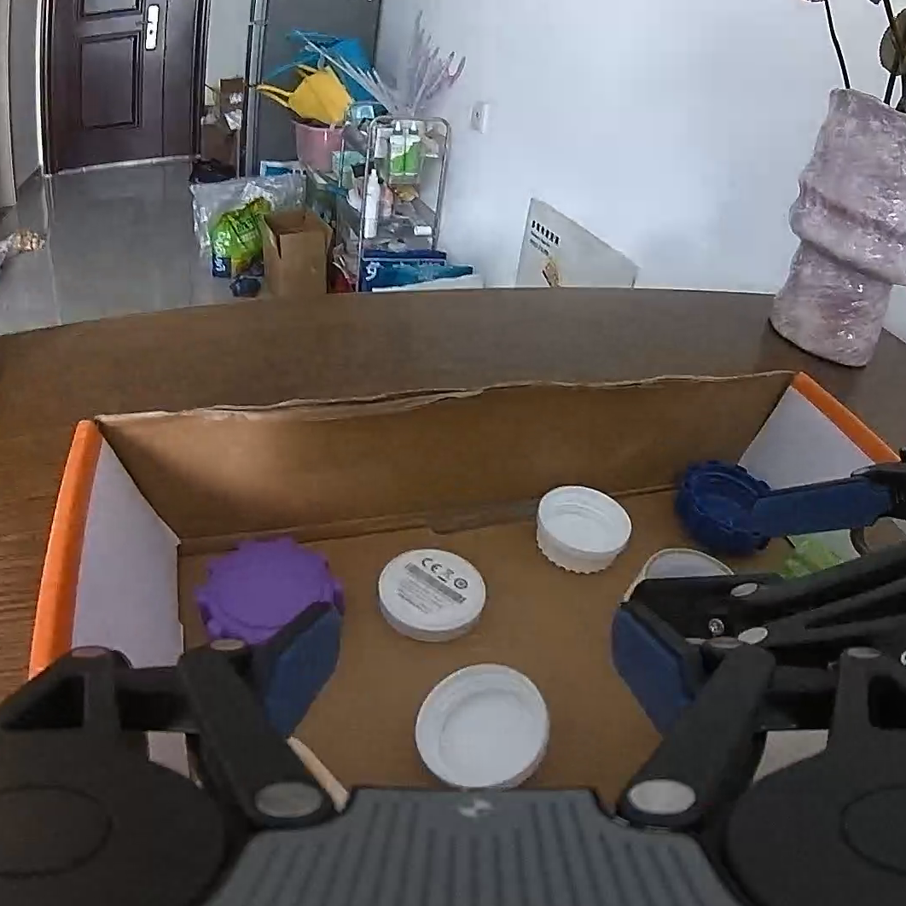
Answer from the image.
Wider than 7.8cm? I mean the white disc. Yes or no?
no
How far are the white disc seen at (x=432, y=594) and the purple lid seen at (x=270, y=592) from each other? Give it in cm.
5.8cm
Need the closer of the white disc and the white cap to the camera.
the white cap
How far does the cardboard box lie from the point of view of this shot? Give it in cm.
14.3cm
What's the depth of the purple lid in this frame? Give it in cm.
20.5cm
